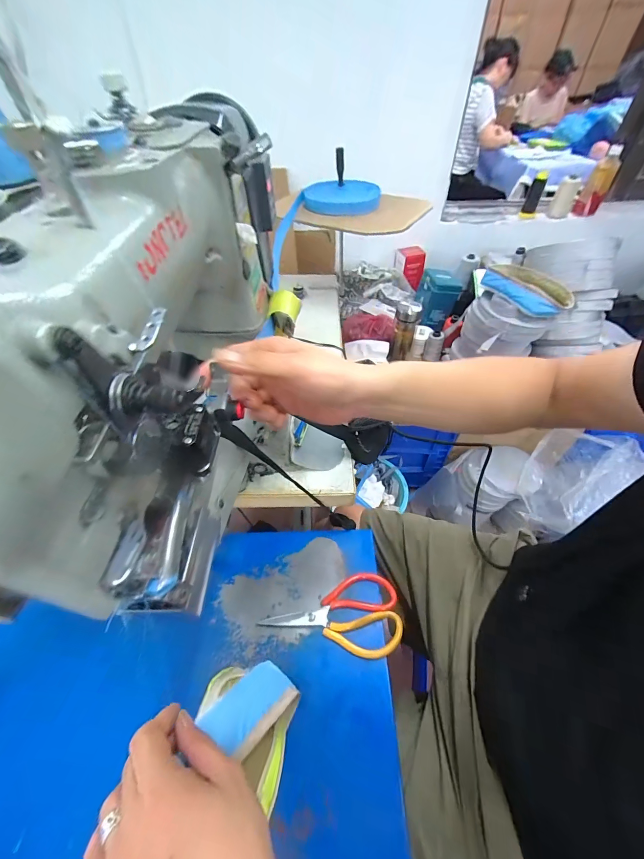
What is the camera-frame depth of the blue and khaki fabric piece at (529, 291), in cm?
83.8
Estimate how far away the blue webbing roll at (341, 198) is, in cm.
80.0
